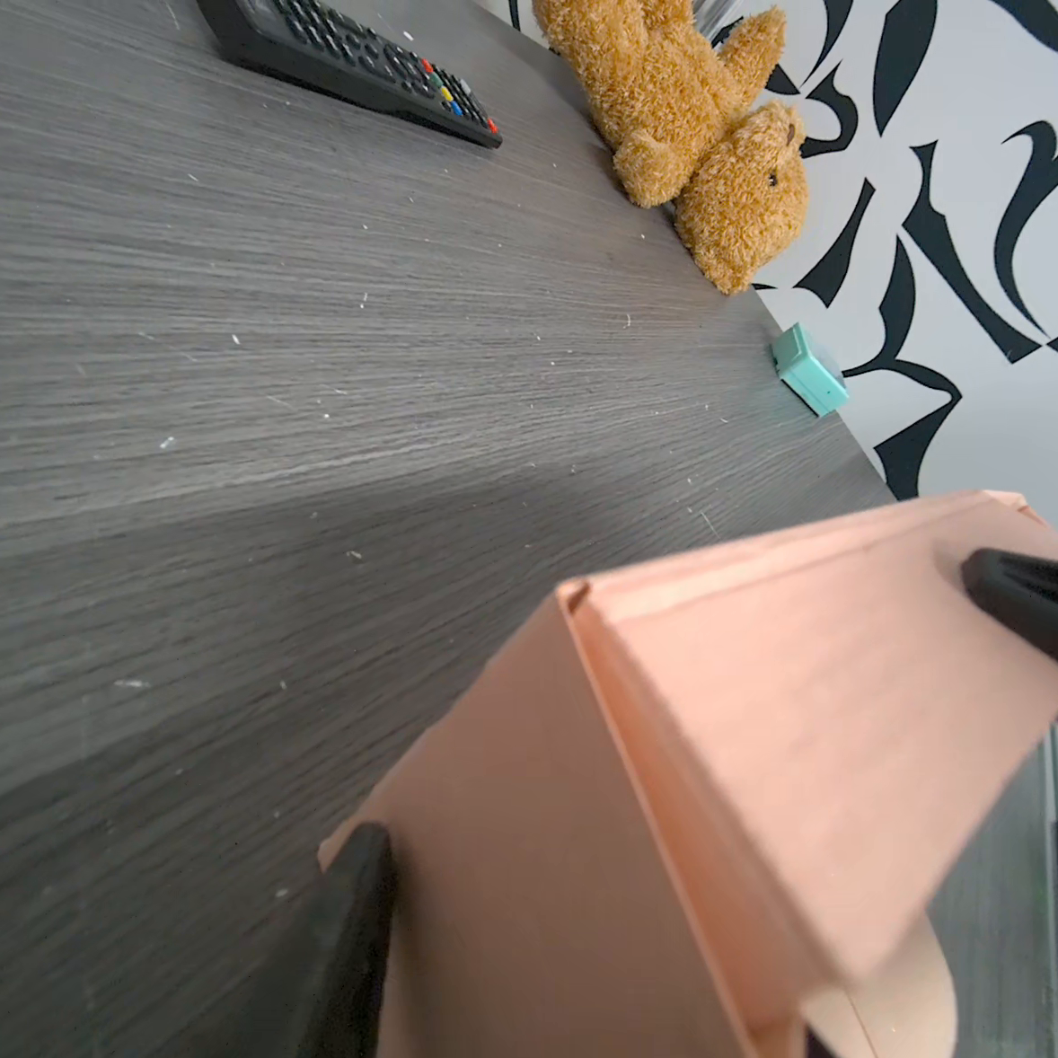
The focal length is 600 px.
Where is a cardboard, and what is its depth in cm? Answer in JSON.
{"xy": [683, 814], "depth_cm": 5.7}
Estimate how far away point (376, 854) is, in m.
0.087
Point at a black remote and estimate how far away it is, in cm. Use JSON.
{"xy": [312, 47], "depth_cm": 24.6}
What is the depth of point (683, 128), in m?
0.497
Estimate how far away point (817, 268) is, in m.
0.652
